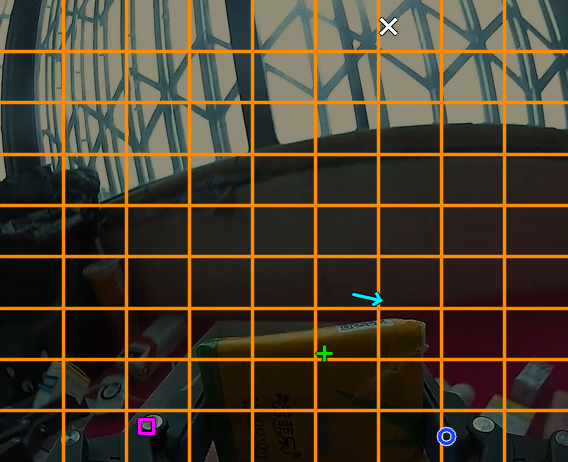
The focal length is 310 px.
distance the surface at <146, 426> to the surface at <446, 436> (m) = 0.085
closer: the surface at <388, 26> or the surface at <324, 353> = surface at <324, 353>
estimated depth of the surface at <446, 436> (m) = 0.059
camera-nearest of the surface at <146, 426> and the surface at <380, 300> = surface at <146, 426>
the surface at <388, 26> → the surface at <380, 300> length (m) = 0.628
